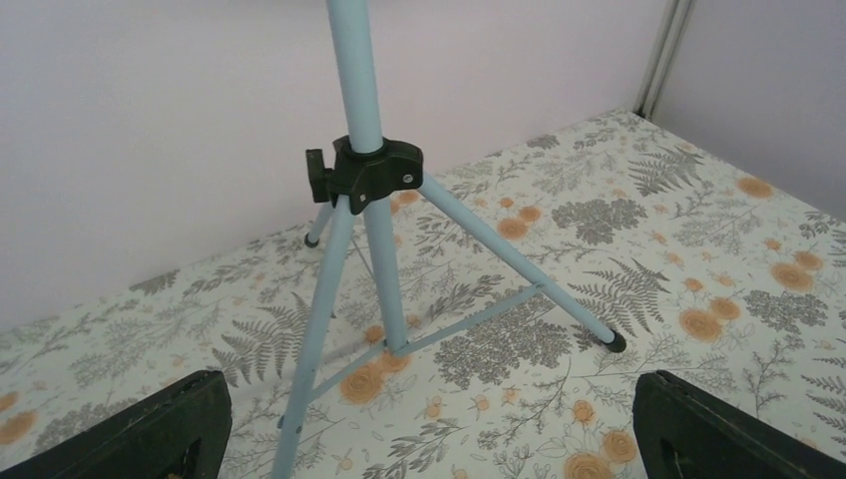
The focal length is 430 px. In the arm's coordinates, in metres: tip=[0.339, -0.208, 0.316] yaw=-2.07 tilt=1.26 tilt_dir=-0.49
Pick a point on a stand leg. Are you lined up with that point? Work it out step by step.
Stand leg: pixel (309, 358)
Going straight down, the gripper lands: below the picture
Gap right in the picture ≈ -0.080 m
Gap up in the picture ≈ 0.098 m
Picture right, in the arm's axes = (cos(yaw), sin(yaw)) = (cos(-2.07), sin(-2.07)) = (-0.479, -0.878)
Picture up, in the arm's axes = (-sin(yaw), cos(yaw)) = (0.878, -0.479)
Move = gap right * picture right + gap up * picture up = -0.080 * (-0.479, -0.878) + 0.098 * (0.878, -0.479) = (0.124, 0.023) m
New position = tip + move = (0.339, -0.208) + (0.124, 0.023) = (0.463, -0.185) m
Distance to move = sqrt(0.124^2 + 0.023^2) = 0.126 m
Lined up (within 0.02 m)? 0.126 >= 0.02, so no
